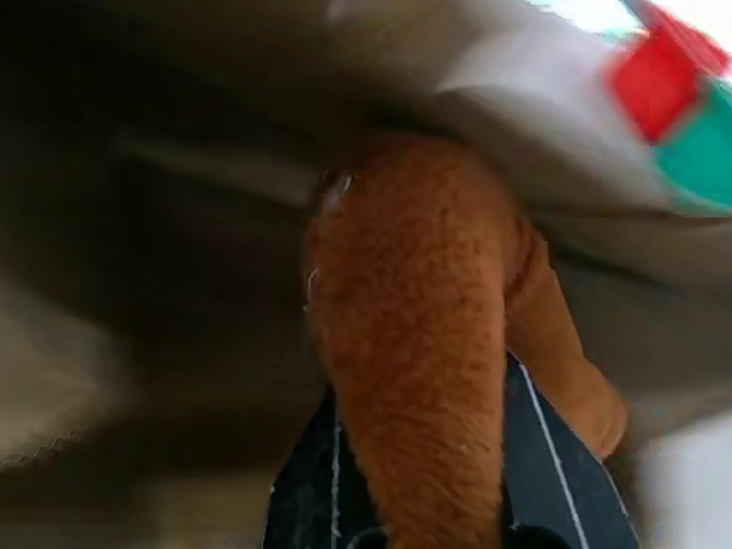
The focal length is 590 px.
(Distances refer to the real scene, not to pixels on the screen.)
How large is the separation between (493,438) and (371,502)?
0.014m

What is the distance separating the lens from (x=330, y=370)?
0.061 metres

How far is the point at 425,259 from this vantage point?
62mm

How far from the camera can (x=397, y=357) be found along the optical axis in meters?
0.060

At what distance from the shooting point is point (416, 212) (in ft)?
0.211

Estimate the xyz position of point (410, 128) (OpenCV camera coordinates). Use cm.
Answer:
(0.6, -1.8, 7.4)

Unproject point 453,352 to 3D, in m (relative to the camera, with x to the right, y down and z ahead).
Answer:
(0.009, 0.008, 0.061)

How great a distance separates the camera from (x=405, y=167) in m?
0.068

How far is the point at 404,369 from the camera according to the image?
6.0 centimetres

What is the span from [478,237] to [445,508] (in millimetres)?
29

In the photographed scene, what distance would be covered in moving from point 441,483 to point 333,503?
0.011 m

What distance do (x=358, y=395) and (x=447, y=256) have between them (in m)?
0.018

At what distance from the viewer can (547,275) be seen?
9.4 centimetres

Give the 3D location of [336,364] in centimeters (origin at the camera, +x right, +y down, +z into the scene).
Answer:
(-0.3, 0.9, 6.1)

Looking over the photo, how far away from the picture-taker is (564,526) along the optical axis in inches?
2.38

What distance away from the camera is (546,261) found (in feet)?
0.309
